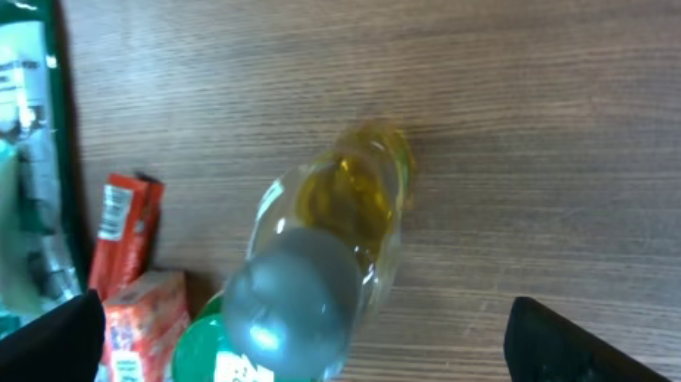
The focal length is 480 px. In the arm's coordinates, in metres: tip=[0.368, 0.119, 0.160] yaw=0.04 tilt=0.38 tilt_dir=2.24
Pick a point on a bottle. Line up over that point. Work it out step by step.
Bottle: at (306, 290)
Where the gripper would land: (312, 301)
Gap right in the picture ≈ -0.002 m
Gap up in the picture ≈ 0.002 m
Picture right, in the arm's axes = (cos(yaw), sin(yaw)) = (cos(0.04), sin(0.04)) = (0.999, 0.040)
Picture up, in the arm's axes = (-sin(yaw), cos(yaw)) = (-0.040, 0.999)
Move = gap right × picture right + gap up × picture up = -0.002 × (0.999, 0.040) + 0.002 × (-0.040, 0.999) = (-0.002, 0.002) m
Target = tip + move = (0.368, 0.119) + (-0.002, 0.002) = (0.366, 0.121) m
Length of the move = √((-0.002)² + 0.002²) = 0.003 m
Lined up before moving (within 0.02 m)? 0.003 < 0.02, so yes
